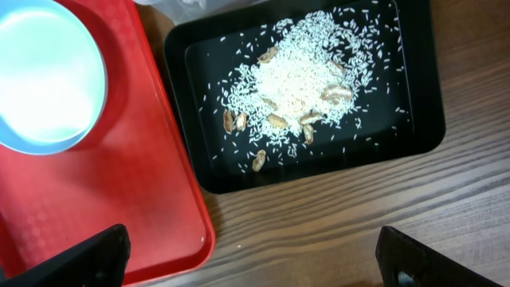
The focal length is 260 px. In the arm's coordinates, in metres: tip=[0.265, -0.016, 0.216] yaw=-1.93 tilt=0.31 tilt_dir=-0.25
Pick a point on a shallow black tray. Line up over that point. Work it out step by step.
Shallow black tray: pixel (402, 131)
Going straight down, the gripper lands at: (260, 149)
Gap right in the picture ≈ 0.167 m
Gap up in the picture ≈ 0.023 m
Picture right, in the arm's axes = (cos(yaw), sin(yaw)) = (cos(-1.93), sin(-1.93)) = (-0.352, -0.936)
Picture up, in the arm's axes = (-sin(yaw), cos(yaw)) = (0.936, -0.352)
Move = gap right * picture right + gap up * picture up = 0.167 * (-0.352, -0.936) + 0.023 * (0.936, -0.352) = (-0.037, -0.164) m
Goal = tip + move = (0.265, -0.016) + (-0.037, -0.164) = (0.228, -0.180) m
Distance to move = sqrt((-0.037)^2 + (-0.164)^2) = 0.168 m
Already lined up (within 0.02 m)? 0.168 >= 0.02, so no
